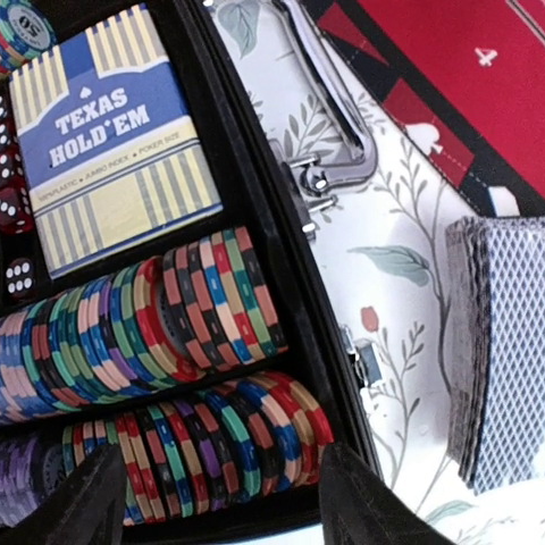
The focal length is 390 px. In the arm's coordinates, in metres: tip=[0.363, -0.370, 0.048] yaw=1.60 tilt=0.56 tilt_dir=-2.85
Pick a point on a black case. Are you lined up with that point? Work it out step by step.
Black case: pixel (251, 184)
Going straight down, the gripper lands at: (226, 454)
Error right in the picture ≈ 0.007 m
Error up in the picture ≈ 0.075 m
Picture right, in the arm's axes = (cos(yaw), sin(yaw)) = (cos(1.60), sin(1.60)) = (-0.029, 1.000)
Picture up, in the arm's axes = (-sin(yaw), cos(yaw)) = (-1.000, -0.029)
Move = error right × picture right + error up × picture up = 0.007 × (-0.029, 1.000) + 0.075 × (-1.000, -0.029) = (-0.075, 0.005) m
New position = tip + move = (0.363, -0.370) + (-0.075, 0.005) = (0.288, -0.365) m
Length of the move = √((-0.075)² + 0.005²) = 0.075 m
Lined up (within 0.02 m)? 0.075 ≥ 0.02, so no
